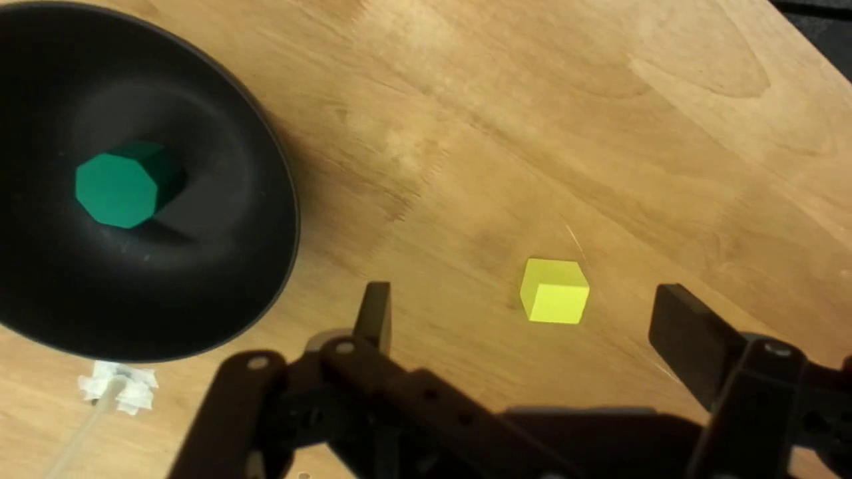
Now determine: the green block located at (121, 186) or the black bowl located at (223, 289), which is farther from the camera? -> It would be the black bowl.
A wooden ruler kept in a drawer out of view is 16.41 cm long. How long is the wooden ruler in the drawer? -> The wooden ruler is 16.41 cm long.
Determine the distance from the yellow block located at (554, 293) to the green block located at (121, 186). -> I get 9.8 in.
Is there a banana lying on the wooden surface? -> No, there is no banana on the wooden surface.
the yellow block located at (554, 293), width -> Around 1.7 in across.
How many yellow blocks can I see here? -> There is one yellow block.
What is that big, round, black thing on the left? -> It is a black bowl.
